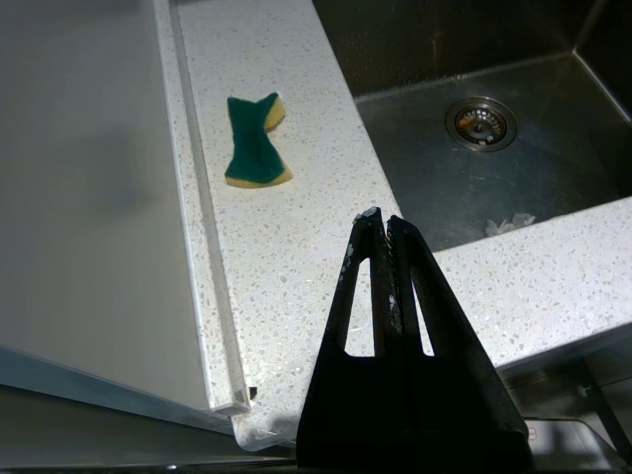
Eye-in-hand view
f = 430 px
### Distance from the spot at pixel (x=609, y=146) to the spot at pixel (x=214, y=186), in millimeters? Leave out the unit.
621

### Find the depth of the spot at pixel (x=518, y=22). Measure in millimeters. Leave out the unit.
656

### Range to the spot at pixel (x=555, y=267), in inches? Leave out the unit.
13

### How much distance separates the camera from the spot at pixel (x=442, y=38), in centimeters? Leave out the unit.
65

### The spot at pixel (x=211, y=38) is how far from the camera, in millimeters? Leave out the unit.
498

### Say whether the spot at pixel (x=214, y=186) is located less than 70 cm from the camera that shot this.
yes

